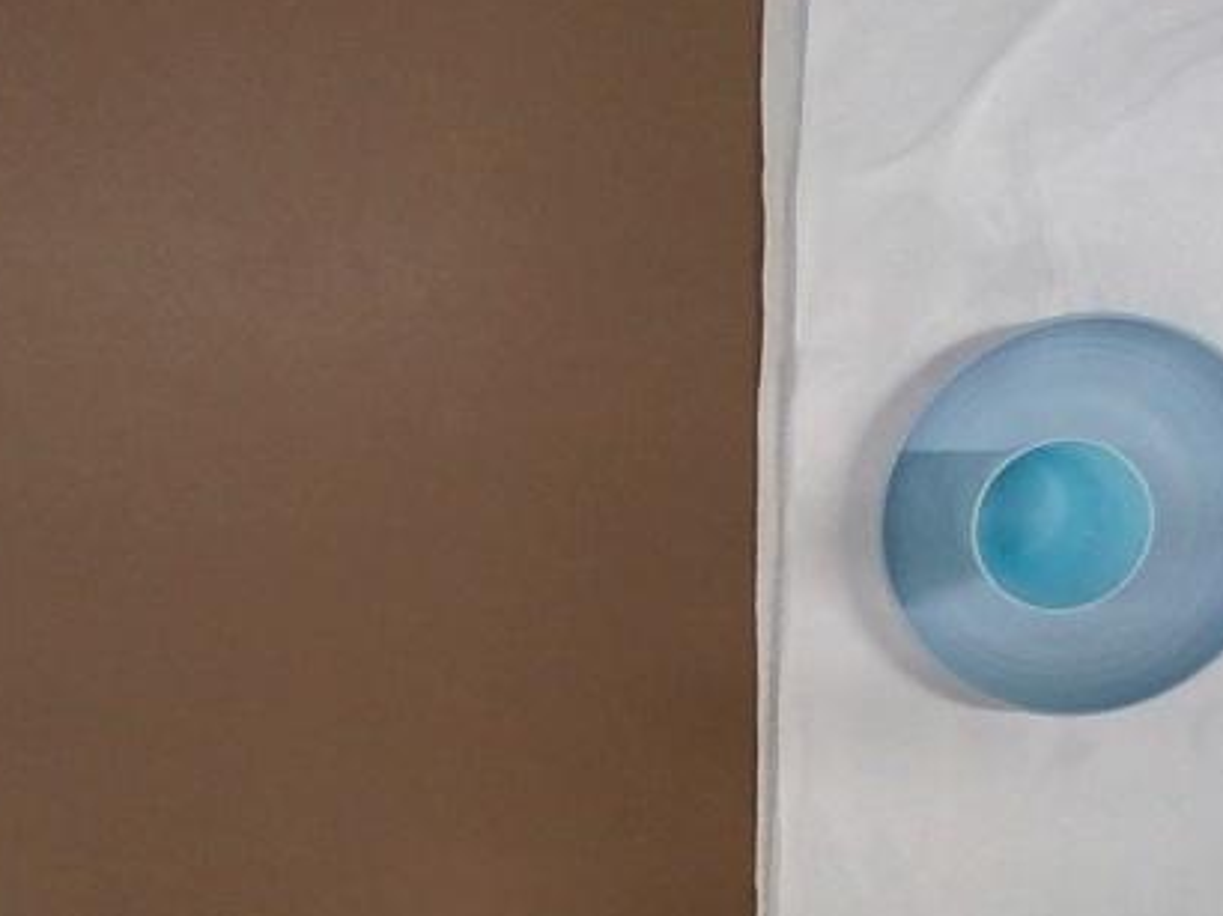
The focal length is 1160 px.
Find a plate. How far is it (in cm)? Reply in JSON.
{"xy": [1206, 452], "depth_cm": 56.4}
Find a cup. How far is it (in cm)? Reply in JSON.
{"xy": [1063, 520], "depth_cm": 57.5}
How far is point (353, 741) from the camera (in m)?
0.63
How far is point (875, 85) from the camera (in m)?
0.55
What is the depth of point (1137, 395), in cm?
56.2
